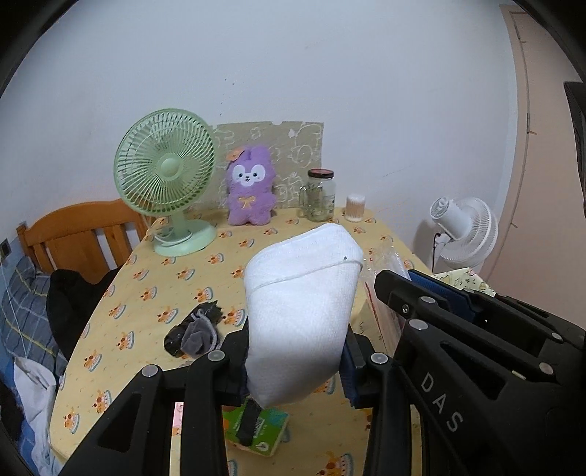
In this image, is the white towel at <300, 283> narrower than 80 mm? yes
What's the as-the-crow-flies distance from the white towel at <300, 283> to the white floor fan at <468, 223>? 818 mm
Estimate the camera's range to the purple plush bunny. 564 mm
Which one is less deep in the scene, the white towel at <300, 283> or the white floor fan at <468, 223>? the white towel
